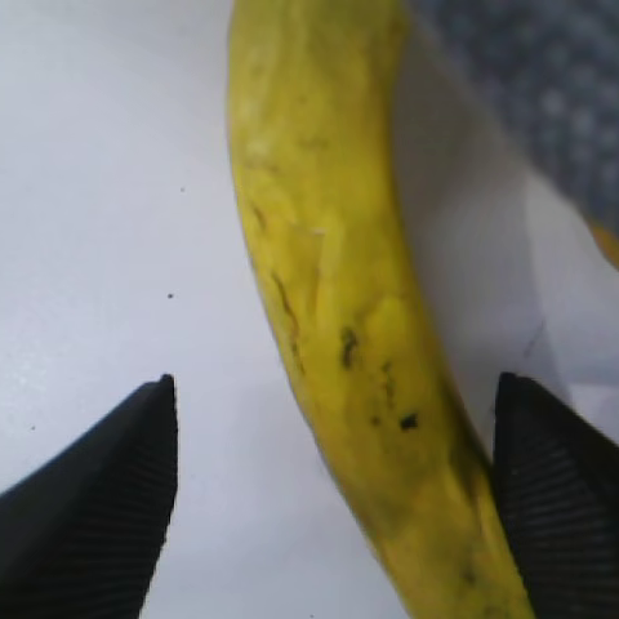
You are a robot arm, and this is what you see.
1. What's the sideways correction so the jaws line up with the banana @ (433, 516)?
right by 1.7 cm
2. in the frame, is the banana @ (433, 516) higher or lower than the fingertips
lower
